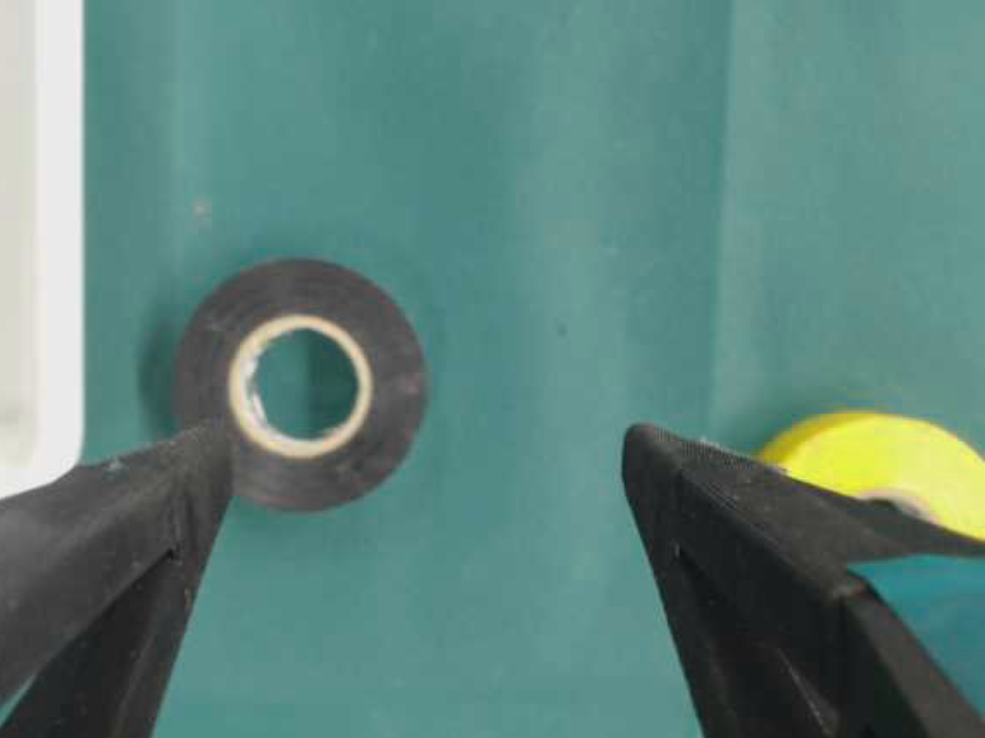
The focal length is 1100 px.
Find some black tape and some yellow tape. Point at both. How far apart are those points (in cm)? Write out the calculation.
Black tape: at (383, 388), depth ≈ 28.5 cm
Yellow tape: at (873, 452), depth ≈ 29.0 cm
Difference across the image ≈ 13.1 cm
Depth difference = 29.0 - 28.5 = 0.5 cm
Straight-line distance = √(difference across the image² + depth difference²) = √(13.1² + 0.5²) = 13.1 cm
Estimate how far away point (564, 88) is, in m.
0.297
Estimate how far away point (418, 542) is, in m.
0.307
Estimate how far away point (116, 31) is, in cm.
29.3
